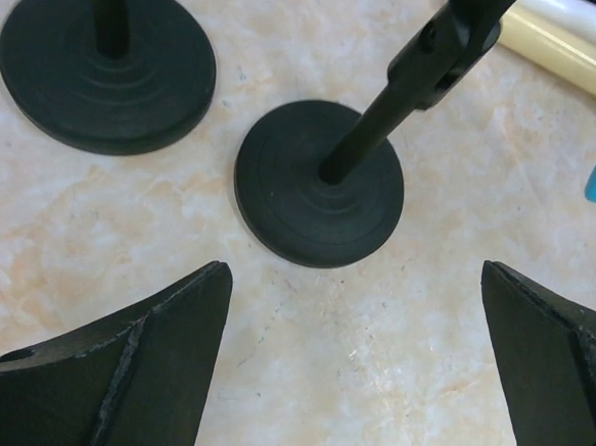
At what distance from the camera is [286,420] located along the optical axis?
0.829 ft

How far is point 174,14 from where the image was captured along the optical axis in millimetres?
278

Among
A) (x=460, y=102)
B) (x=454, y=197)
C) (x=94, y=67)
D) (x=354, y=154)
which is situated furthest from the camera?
(x=460, y=102)

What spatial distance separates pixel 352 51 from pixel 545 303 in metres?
0.27

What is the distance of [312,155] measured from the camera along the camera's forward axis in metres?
0.27

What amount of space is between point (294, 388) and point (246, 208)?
0.11m

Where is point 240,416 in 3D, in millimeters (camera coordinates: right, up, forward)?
(-30, -106, 247)

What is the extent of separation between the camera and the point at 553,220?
33.7 cm

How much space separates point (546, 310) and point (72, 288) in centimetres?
22.7

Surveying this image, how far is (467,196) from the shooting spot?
0.32 m

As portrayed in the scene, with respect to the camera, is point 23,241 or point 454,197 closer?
point 23,241

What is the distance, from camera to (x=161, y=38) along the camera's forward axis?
0.27 m

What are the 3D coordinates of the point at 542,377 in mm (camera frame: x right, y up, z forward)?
(57, -36, 97)

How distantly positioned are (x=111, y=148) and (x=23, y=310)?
9.3cm

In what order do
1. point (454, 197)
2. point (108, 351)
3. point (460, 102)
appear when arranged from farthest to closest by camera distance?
point (460, 102) → point (454, 197) → point (108, 351)

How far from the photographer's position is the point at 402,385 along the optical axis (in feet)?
0.90

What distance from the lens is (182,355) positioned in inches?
4.45

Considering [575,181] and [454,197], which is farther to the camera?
[575,181]

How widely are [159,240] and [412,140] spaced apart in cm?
18.7

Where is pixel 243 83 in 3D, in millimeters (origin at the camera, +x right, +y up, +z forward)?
(-35, 93, 297)

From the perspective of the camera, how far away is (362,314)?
27.8 centimetres

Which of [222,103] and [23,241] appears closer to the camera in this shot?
[23,241]

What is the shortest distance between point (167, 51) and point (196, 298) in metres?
0.20
